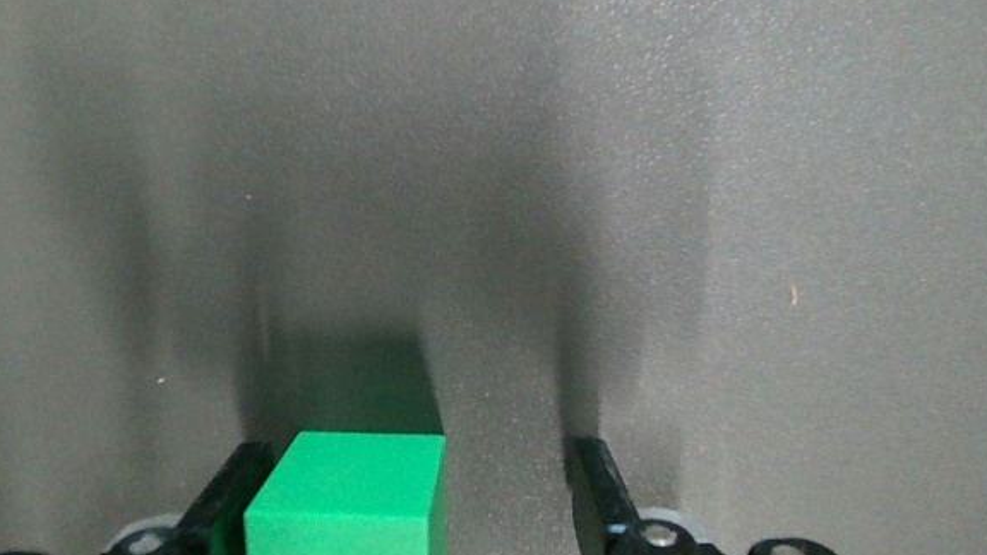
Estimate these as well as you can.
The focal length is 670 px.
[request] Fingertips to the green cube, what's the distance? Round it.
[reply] 4 cm
